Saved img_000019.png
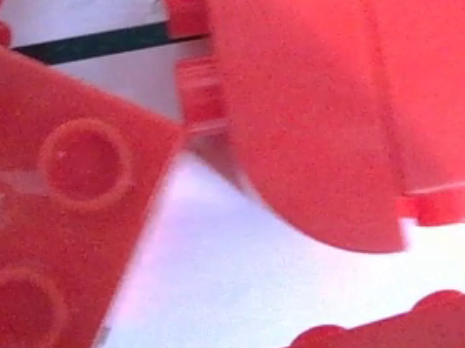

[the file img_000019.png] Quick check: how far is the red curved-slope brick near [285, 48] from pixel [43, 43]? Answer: ~0.05 meters
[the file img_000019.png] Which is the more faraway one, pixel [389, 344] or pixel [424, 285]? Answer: pixel [424, 285]
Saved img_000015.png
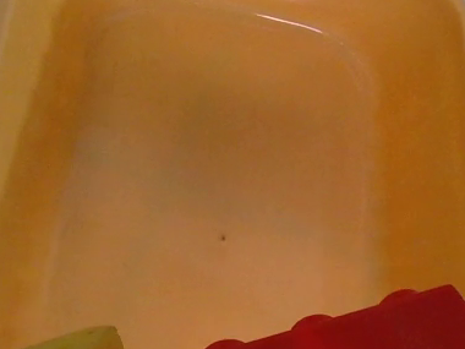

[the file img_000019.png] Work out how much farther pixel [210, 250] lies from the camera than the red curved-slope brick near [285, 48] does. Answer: ~0.03 meters
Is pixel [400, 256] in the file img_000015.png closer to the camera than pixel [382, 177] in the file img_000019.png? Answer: no
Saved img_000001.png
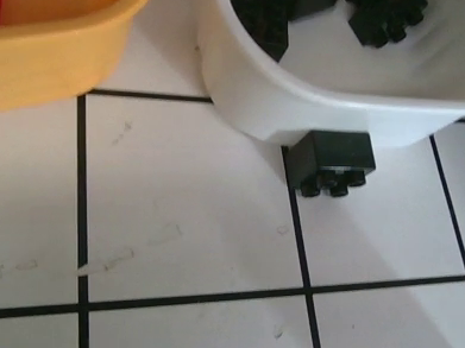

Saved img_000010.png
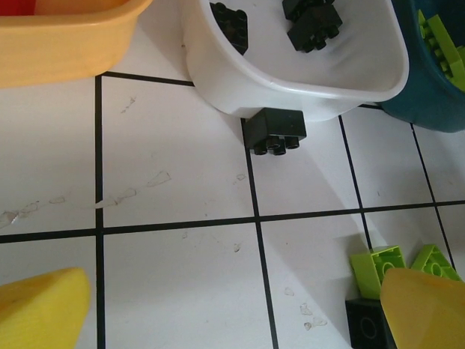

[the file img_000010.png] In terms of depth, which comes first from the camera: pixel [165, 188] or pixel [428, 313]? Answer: pixel [428, 313]
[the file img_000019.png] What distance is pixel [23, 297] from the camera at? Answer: ~0.07 meters
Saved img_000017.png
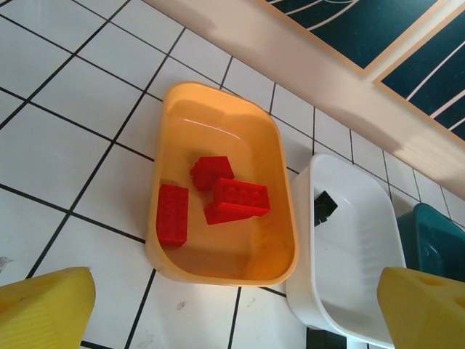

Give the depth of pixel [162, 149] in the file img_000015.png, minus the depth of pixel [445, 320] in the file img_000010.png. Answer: 0.14 meters
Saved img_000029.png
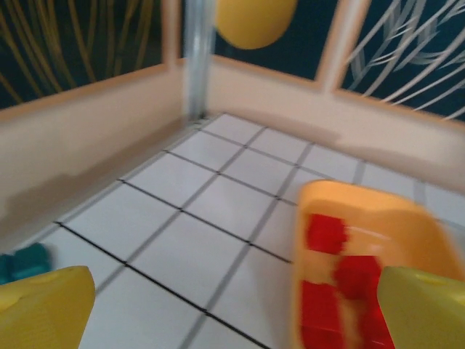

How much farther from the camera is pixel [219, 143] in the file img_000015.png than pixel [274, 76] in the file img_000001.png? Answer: 0.03 meters
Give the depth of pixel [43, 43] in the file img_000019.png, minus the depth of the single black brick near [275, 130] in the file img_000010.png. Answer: -0.08 meters
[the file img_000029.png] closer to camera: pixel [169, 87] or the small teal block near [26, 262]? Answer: the small teal block near [26, 262]
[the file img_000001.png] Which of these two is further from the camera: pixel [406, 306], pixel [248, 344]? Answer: pixel [406, 306]
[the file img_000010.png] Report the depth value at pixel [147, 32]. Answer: ~0.21 meters
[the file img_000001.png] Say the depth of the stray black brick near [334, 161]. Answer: ~0.21 meters
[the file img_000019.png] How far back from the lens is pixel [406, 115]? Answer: ~0.08 meters
